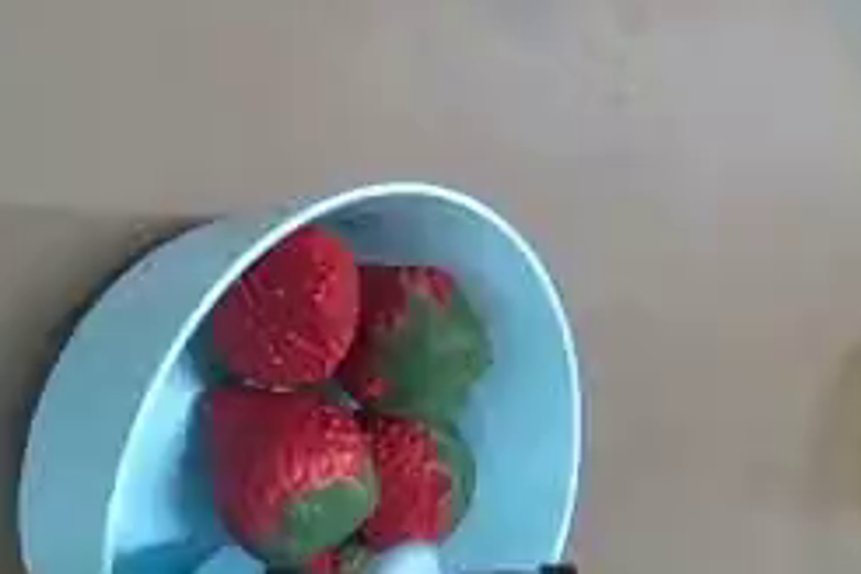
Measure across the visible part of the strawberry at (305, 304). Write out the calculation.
Physical size: about 3.1 cm
Endpoints: (235, 375), (351, 259)
Size in pixels = sqrt((351 - 235)^2 + (375 - 259)^2) = 164 px
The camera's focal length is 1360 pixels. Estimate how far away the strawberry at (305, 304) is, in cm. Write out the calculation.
Distance from the camera = focal length * physical size / size in pixels = 1360 * 3.1 / 164 = 25.7 cm
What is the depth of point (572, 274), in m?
0.369
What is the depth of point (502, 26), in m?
0.339
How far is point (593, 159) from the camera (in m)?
0.372
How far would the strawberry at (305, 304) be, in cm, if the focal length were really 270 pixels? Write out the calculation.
Distance from the camera = focal length * physical size / size in pixels = 270 * 3.1 / 164 = 5.1 cm
